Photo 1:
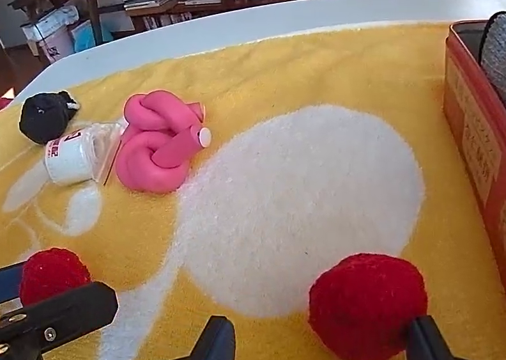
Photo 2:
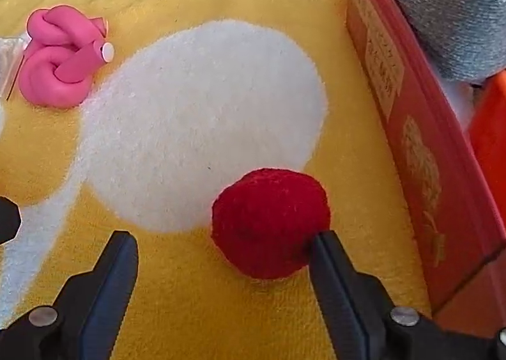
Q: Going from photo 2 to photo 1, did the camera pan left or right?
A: Left
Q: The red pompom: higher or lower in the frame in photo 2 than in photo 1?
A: Higher
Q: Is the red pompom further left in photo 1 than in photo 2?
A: No
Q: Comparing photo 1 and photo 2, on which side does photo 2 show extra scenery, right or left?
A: Right
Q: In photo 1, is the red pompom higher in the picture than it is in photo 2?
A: No
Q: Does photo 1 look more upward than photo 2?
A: Yes
